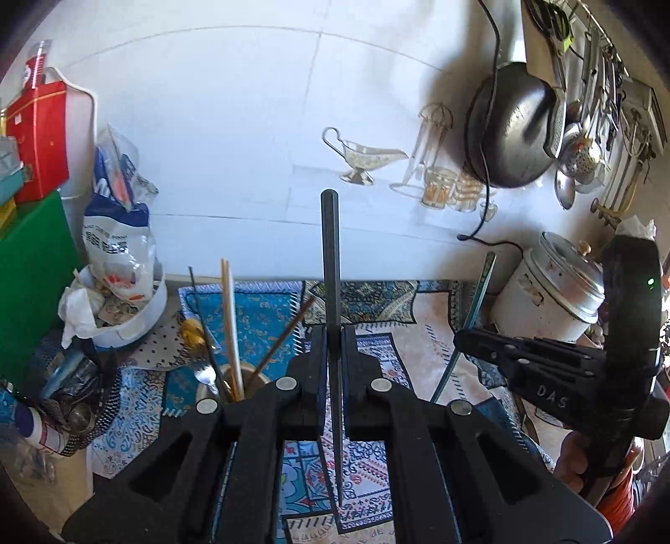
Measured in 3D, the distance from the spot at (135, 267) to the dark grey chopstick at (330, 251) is 309 mm.
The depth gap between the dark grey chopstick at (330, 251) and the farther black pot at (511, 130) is 158 mm.
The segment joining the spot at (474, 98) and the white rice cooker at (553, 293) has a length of 380 mm.
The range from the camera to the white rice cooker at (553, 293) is 365 mm.
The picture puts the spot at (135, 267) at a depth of 265 mm.
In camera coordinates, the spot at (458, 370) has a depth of 437 mm.
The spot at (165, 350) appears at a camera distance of 331 mm.
